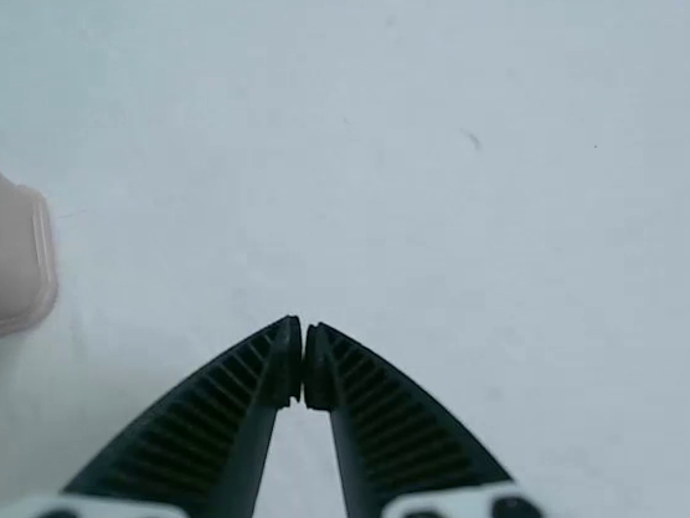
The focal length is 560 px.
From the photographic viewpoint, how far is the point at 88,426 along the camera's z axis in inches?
9.17

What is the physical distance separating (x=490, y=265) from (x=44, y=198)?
8.26 inches

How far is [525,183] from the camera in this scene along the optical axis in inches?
10.23

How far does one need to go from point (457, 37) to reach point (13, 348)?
0.258 metres

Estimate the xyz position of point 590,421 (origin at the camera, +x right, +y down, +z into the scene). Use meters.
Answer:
(0.095, 0.063, 0.224)

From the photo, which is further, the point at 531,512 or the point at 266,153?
the point at 266,153

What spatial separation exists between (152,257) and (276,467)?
109 millimetres

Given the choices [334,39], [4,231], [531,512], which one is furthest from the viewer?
[334,39]

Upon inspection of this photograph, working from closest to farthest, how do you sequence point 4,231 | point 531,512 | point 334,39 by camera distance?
point 531,512 < point 4,231 < point 334,39

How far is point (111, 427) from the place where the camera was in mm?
232

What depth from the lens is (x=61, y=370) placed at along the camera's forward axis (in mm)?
241

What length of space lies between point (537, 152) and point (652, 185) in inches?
1.98

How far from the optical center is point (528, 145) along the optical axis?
0.266m

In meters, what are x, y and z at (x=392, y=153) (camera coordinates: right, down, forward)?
(0.023, -0.050, 0.268)

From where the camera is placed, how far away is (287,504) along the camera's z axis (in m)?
0.218

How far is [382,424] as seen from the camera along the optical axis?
3.84 inches

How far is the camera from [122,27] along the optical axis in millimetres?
306

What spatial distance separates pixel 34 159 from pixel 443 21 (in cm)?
22.1

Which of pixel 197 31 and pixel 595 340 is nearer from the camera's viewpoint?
pixel 595 340

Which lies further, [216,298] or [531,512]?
[216,298]

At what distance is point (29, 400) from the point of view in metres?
0.238

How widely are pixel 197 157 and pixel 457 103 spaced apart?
0.423ft

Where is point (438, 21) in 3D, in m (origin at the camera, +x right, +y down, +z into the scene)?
(0.048, -0.122, 0.294)
